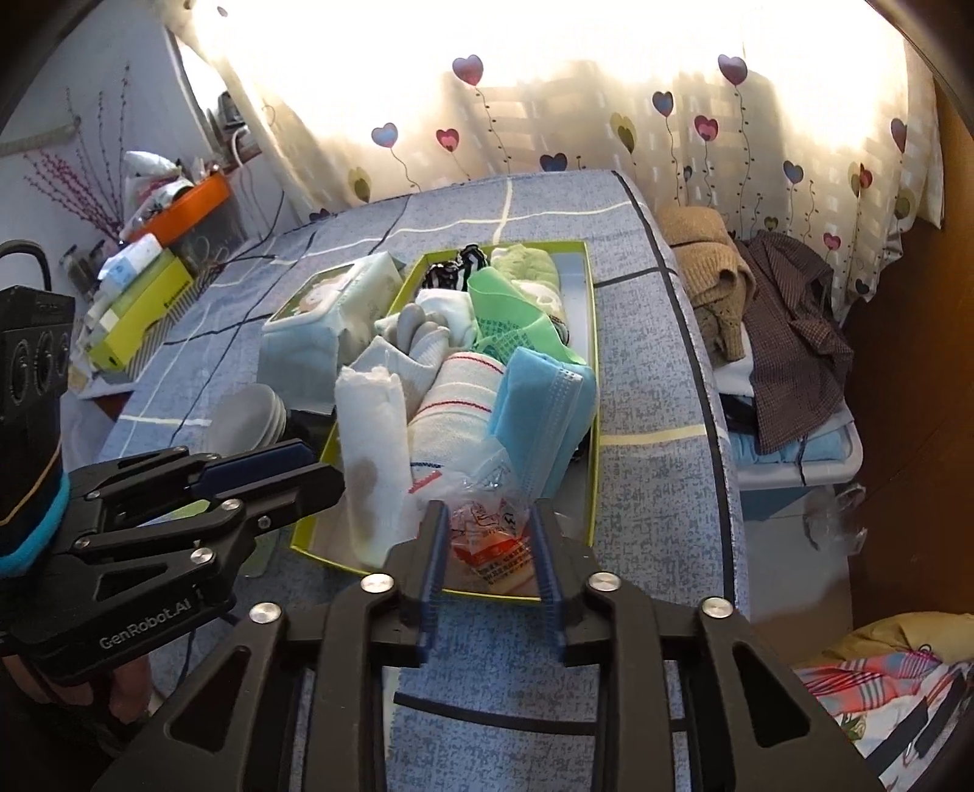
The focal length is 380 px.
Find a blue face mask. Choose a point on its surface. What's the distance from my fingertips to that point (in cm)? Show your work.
Where the fingertips would meet: at (489, 517), depth ≈ 12.9 cm
Blue face mask: at (542, 396), depth ≈ 15.4 cm
Forward = object depth - fingertip depth = 15.4 - 12.9 = 2.5 cm
Right of the fingertips ≈ 2.2 cm
Down from the fingertips ≈ -4.4 cm
Distance = √(forward² + right² + down²) = √(2.5² + 2.2² + (-4.4)²) = 5.5 cm
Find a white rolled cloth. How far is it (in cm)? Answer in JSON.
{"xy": [372, 463], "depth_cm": 17.5}
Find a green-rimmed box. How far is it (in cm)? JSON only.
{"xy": [576, 301], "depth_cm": 29.1}
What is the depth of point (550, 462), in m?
0.165
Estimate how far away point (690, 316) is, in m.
0.243
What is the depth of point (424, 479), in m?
0.174
